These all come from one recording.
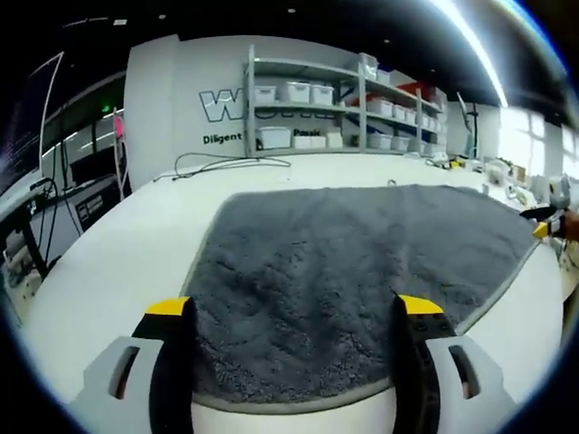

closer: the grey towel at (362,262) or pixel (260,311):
pixel (260,311)
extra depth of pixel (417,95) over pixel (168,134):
24.4 inches
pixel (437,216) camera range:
9.4 inches
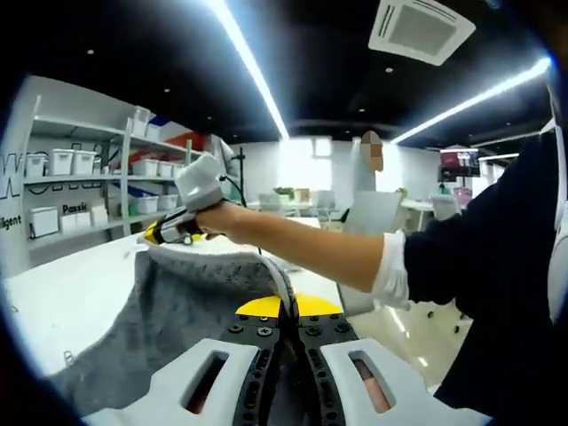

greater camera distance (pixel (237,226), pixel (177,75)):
pixel (177,75)
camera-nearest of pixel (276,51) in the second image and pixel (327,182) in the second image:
pixel (276,51) in the second image
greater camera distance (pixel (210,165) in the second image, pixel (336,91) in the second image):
pixel (336,91) in the second image
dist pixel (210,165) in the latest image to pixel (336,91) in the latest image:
141.7 inches
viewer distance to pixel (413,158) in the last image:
206.4 inches
